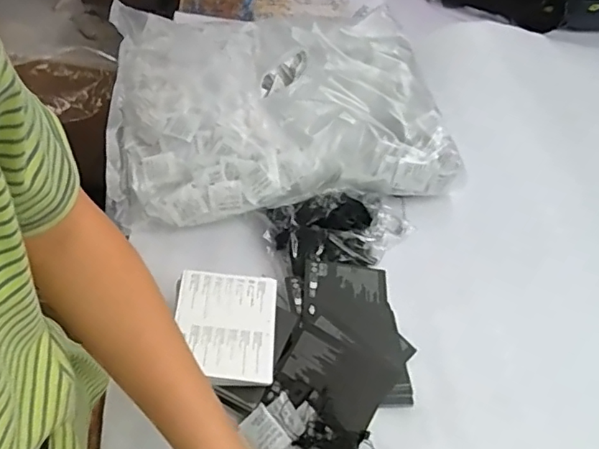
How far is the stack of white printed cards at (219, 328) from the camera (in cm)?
49.5
